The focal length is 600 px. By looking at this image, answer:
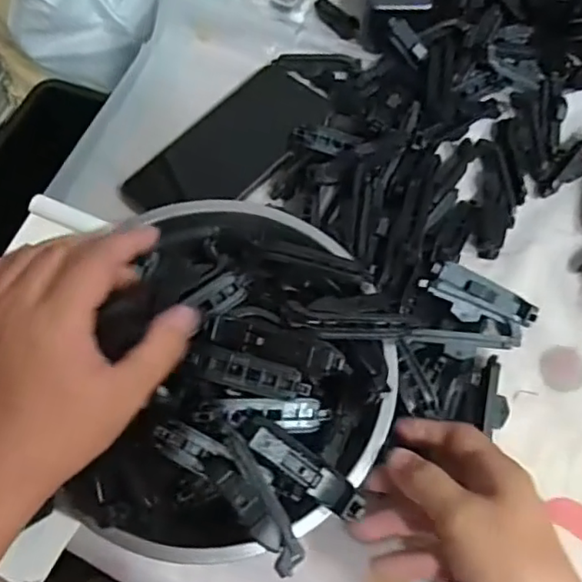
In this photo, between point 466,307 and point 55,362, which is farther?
point 466,307

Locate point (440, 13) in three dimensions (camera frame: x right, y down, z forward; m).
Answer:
(0.124, -0.232, 0.506)

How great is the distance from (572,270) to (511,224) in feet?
0.172

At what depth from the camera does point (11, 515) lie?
25.7 cm

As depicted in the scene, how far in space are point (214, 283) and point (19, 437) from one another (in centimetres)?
13.4

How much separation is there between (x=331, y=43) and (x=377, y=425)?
13.22 inches

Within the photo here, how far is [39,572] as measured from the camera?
346mm

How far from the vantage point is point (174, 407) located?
0.330m

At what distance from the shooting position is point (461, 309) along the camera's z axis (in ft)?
1.274

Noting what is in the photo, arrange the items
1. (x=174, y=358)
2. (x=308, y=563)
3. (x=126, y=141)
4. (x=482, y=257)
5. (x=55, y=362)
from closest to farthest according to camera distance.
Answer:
(x=55, y=362)
(x=174, y=358)
(x=308, y=563)
(x=482, y=257)
(x=126, y=141)

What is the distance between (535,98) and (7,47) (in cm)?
95.1

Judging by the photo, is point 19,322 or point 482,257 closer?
point 19,322

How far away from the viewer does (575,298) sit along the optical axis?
41.6cm

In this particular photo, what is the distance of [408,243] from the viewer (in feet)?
1.304

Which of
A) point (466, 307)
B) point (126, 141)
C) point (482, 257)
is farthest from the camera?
point (126, 141)

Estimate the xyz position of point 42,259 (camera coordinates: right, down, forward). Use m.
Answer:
(-0.115, -0.015, 0.280)

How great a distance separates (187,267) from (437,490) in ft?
0.678

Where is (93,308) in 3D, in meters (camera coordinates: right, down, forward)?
(-0.087, 0.008, 0.266)

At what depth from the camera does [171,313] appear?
0.946 feet

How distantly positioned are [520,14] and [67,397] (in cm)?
46.3

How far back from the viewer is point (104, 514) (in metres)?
0.301

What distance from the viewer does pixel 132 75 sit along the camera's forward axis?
511mm
